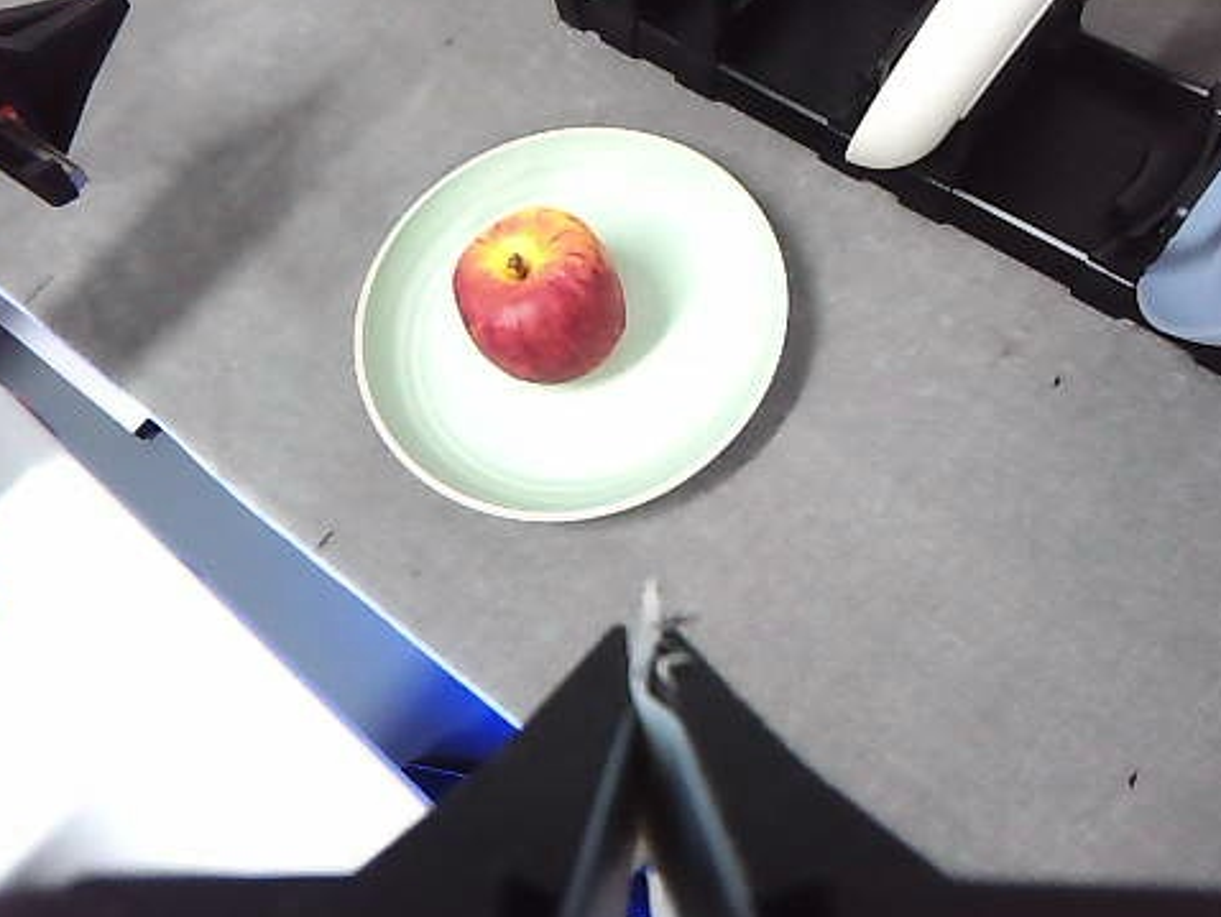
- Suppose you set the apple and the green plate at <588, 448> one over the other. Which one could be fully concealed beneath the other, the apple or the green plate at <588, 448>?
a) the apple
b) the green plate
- a
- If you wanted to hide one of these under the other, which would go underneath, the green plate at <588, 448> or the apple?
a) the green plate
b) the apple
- b
